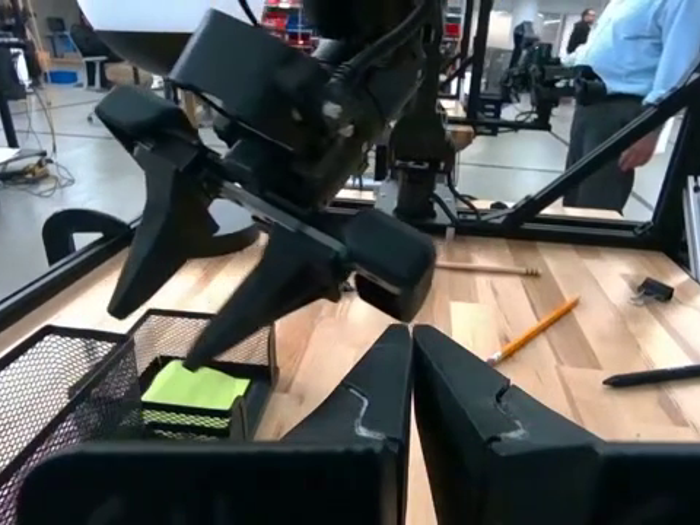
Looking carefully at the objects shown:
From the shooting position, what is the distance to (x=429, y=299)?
1.703 feet

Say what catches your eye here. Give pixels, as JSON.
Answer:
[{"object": "person", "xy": [621, 88]}]

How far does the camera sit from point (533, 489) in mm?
46

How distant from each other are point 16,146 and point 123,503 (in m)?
4.784

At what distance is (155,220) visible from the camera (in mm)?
245

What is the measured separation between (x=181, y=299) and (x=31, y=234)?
2.874 metres

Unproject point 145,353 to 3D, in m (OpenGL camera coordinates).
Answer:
(-0.169, -0.075, -0.398)

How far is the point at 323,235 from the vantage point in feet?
0.752

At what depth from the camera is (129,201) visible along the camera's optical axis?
337.6cm

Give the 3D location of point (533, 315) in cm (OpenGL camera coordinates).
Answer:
(19.4, -5.6, -49.0)

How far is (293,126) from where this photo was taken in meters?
0.215

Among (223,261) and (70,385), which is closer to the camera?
(70,385)

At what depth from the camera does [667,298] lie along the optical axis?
524 mm

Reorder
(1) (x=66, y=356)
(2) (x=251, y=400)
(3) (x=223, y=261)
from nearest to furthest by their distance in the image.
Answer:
(1) (x=66, y=356) → (2) (x=251, y=400) → (3) (x=223, y=261)

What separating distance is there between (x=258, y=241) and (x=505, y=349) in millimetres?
364

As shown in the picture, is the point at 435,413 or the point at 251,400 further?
the point at 251,400

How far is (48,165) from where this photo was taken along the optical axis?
12.957 feet

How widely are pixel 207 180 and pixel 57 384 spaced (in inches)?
5.66
